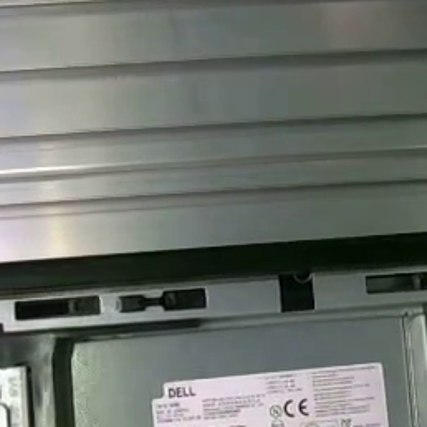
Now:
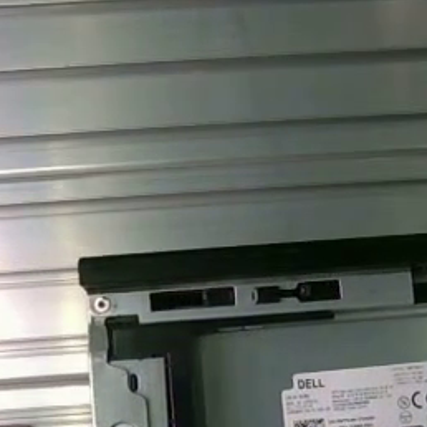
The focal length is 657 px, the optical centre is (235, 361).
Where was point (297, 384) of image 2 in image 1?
[167, 393]
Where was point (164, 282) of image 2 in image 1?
[30, 290]
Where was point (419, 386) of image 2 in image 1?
[292, 395]
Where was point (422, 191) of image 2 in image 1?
[350, 195]
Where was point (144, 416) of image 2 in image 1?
[5, 425]
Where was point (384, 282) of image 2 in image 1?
[252, 290]
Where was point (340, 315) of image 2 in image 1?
[208, 323]
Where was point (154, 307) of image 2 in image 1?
[19, 315]
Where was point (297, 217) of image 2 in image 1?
[223, 222]
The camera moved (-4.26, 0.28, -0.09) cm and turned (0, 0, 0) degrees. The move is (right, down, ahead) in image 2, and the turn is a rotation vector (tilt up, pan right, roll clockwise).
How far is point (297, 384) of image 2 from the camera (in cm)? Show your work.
In image 1: (167, 393)
Lens distortion: small
With the camera's turn undone = (167, 393) rotated by (0, 0, 0) degrees = (167, 393)
Parallax in x = 167 - 297 = -130 px
Pixels from centre = 167 - 235 = -68 px
Depth = (focal length * move right - pixels from centre * move ahead) / parallax = (657 * (-4.26) - (-68) * (-0.09)) / (-130) = (-2798.82 - 6.12) / (-130) = -2804.94 / (-130) = 21.6 cm
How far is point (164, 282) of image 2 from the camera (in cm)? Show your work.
In image 1: (30, 290)
Lens distortion: small
With the camera's turn undone = (30, 290) rotated by (0, 0, 0) degrees = (30, 290)
Parallax in x = 30 - 164 = -134 px
Pixels from centre = 30 - 235 = -205 px
Depth = (focal length * move right - pixels from centre * move ahead) / parallax = (657 * (-4.26) - (-205) * (-0.09)) / (-134) = (-2798.82 - 18.45) / (-134) = -2817.27 / (-134) = 21.0 cm
